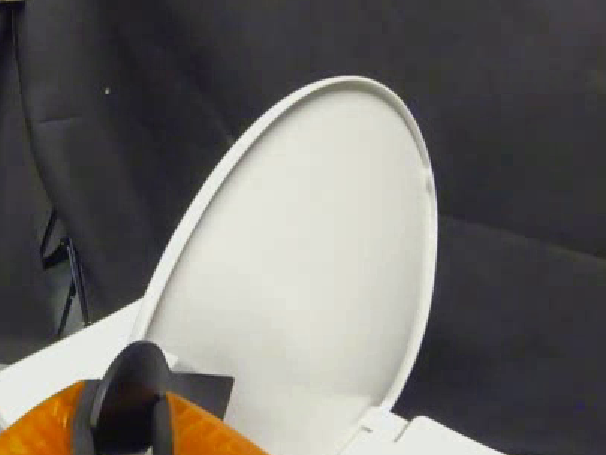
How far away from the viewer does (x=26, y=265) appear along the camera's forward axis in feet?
3.124

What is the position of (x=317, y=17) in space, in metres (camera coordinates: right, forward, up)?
(0.039, 0.609, 0.317)

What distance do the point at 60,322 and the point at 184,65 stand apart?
0.783 meters

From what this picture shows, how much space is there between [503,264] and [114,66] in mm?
751

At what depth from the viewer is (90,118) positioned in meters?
0.863

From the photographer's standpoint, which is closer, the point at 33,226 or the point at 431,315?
the point at 431,315

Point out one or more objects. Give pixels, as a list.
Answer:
- toilet lid (305, 268)

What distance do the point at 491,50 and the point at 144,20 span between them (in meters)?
0.557

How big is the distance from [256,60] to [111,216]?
0.507 metres

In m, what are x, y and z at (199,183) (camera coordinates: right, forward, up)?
(-0.178, 0.838, 0.088)

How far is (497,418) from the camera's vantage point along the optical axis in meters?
0.742

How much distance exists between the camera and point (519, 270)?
2.092ft

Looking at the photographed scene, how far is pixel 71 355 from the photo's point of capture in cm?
34.9

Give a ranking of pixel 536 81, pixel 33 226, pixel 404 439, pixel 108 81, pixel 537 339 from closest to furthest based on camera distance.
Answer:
pixel 404 439, pixel 536 81, pixel 537 339, pixel 108 81, pixel 33 226

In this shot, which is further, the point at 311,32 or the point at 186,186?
the point at 186,186

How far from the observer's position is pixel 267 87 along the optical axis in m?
0.694

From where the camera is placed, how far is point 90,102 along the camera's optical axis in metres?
0.847

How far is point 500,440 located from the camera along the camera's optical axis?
75.3cm
